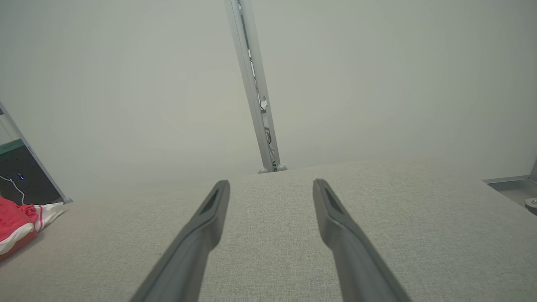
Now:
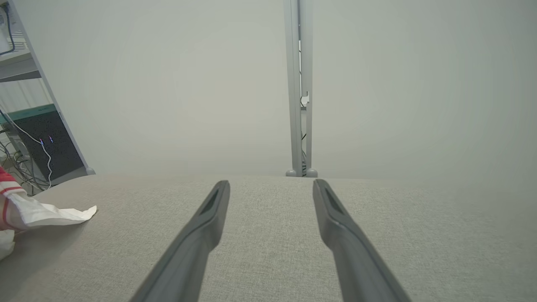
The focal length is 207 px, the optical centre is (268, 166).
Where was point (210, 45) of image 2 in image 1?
[169, 65]
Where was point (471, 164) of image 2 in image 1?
[414, 139]
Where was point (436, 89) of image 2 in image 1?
[372, 80]
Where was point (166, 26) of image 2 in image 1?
[124, 53]
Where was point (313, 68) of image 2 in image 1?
[265, 76]
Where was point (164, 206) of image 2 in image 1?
[145, 215]
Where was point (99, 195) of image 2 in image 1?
[83, 217]
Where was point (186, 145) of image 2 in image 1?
[160, 160]
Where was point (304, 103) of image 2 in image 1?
[264, 106]
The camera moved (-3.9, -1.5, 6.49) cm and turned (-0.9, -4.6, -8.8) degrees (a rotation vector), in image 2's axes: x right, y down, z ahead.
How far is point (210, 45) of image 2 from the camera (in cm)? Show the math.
Match in image 1: (169, 65)
Lens distortion: small
Without the rotation = (169, 65) rotated by (0.9, 4.6, 8.8) degrees = (204, 52)
Shift in y = 52 − 45 = 7 px, too small to triangulate
Estimated depth ≈ 62.4 cm
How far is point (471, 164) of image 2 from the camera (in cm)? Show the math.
Match in image 1: (414, 139)
Lens distortion: too large to triangulate
Estimated depth ≈ 60.7 cm
